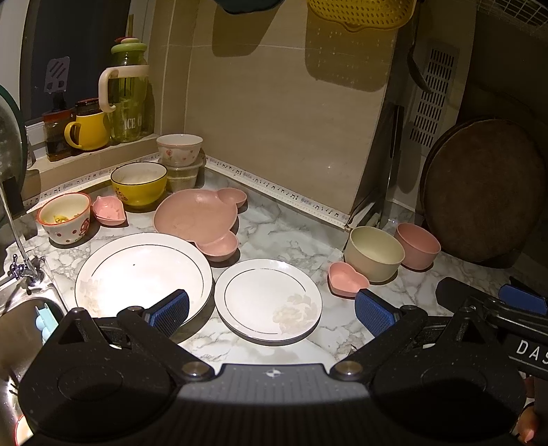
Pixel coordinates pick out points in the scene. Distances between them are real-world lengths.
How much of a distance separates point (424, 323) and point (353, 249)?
1.202 ft

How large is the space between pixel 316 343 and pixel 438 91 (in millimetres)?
619

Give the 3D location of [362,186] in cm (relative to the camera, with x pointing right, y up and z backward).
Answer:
(17.4, 7.3, -49.0)

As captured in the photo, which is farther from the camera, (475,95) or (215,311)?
(475,95)

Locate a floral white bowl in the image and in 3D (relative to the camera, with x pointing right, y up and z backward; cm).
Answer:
[179,148], at (-21.1, 16.6, -54.2)

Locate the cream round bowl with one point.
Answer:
(374, 253)

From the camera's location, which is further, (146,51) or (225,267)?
(146,51)

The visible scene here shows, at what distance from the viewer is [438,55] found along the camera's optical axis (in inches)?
17.47

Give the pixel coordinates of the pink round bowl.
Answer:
[416,245]

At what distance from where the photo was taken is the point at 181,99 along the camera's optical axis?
60.7 centimetres

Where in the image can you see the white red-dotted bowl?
(65, 218)

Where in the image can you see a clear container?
(183, 174)

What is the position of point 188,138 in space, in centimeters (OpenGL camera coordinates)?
(-21.3, 21.1, -60.6)

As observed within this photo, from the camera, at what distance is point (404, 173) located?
620 mm

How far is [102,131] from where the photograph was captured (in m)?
0.470

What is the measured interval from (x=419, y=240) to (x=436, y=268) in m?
0.082

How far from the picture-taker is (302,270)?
45.3 cm

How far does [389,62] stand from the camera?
0.339 metres

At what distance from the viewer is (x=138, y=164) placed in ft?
1.828

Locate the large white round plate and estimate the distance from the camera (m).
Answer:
[141,272], 0.379 m

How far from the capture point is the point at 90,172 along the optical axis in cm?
47.9

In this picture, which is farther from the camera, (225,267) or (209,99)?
(209,99)

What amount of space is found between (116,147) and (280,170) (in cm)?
38.9
